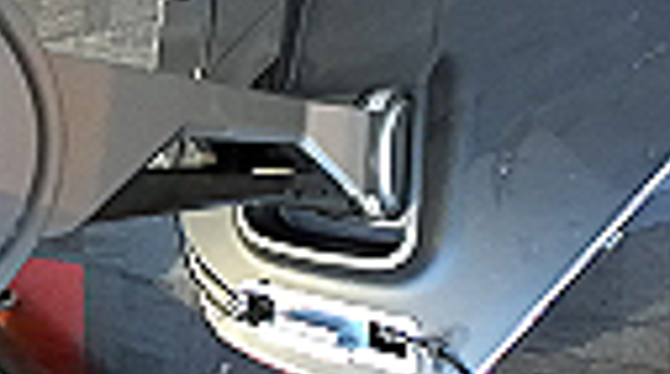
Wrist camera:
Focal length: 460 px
1. Depth estimate for the spot at pixel x=335, y=181, please.
About 0.370m from the camera.
2. Depth comparison between the spot at pixel x=134, y=160 and the spot at pixel x=604, y=86: which is farther?
I'd go with the spot at pixel x=604, y=86.
3. Is the spot at pixel x=451, y=155 more distant from the camera than 1m? Answer yes or no.
No
4. I'd like the distance from the camera to the spot at pixel x=667, y=81.
I'd say 0.385m.
5. what depth is the spot at pixel x=472, y=165 at
It's 0.446m away.
6. distance camera the spot at pixel x=361, y=334
Close to 0.482m.
7. Estimate, in the real 3D scene, the distance from the spot at pixel x=451, y=155 to the spot at pixel x=361, y=334.
Straight line: 0.203m.
